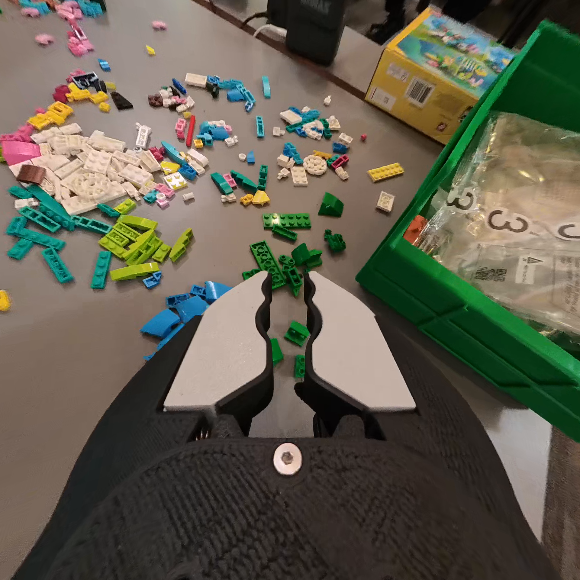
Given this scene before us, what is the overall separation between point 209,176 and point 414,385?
26.0 cm

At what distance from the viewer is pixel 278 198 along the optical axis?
0.256 meters

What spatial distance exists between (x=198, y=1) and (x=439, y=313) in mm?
572

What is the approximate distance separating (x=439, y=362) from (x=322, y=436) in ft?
0.403

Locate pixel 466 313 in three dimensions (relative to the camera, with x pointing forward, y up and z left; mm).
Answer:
(157, -15, -114)

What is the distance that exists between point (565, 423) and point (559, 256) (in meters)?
0.118

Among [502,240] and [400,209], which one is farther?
[400,209]

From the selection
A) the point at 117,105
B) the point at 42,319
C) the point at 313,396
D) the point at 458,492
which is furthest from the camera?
the point at 117,105

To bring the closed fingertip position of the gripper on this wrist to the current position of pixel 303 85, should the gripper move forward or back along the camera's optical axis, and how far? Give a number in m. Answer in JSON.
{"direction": "forward", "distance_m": 0.198}

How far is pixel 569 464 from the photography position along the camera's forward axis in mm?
927

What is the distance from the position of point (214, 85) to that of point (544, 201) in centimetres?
36.2

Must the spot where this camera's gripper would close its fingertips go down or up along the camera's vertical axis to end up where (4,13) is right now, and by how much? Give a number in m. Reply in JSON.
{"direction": "up", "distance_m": 0.321}

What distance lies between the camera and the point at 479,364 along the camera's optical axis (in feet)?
0.605

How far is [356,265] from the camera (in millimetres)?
241

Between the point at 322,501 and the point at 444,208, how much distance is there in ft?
0.754

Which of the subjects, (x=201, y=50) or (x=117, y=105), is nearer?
(x=117, y=105)

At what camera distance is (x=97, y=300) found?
185 millimetres

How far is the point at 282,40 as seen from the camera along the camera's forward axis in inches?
14.97

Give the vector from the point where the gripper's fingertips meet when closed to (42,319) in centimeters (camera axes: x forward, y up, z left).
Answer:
(2.9, -2.9, 17.6)

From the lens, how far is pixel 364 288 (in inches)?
9.12

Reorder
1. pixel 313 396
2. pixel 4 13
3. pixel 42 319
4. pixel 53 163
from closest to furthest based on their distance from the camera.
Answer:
pixel 313 396 < pixel 42 319 < pixel 53 163 < pixel 4 13

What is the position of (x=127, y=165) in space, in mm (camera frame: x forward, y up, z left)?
(228, 116, 152)

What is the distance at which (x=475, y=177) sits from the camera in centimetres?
20.8

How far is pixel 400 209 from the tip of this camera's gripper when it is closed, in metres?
0.206

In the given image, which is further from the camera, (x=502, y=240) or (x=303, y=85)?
(x=303, y=85)

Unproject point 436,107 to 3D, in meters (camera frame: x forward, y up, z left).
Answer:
(0.318, 0.239, -0.191)

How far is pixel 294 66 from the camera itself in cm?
35.6
